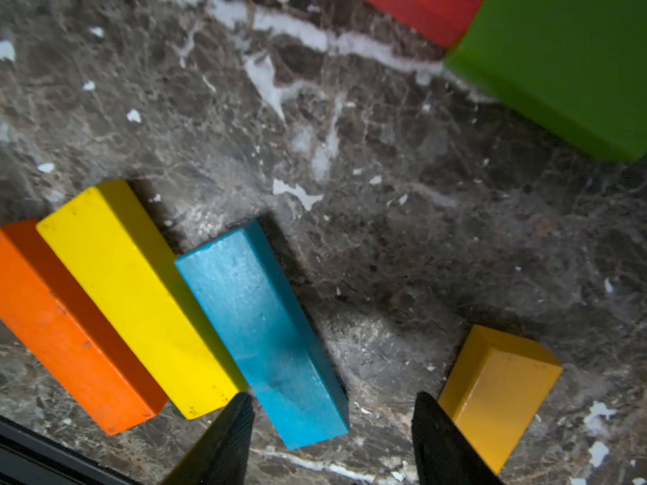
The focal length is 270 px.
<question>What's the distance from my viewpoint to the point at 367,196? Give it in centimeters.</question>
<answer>About 9.9 cm.</answer>
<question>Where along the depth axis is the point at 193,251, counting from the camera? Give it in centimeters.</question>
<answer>About 9.4 cm.</answer>
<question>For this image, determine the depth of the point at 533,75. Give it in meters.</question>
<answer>About 0.072 m.</answer>
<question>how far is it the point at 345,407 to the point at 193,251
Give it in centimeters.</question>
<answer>About 8.7 cm.</answer>
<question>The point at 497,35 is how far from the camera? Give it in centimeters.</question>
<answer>About 7.0 cm.</answer>
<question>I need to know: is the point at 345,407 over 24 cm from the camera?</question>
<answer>No.</answer>
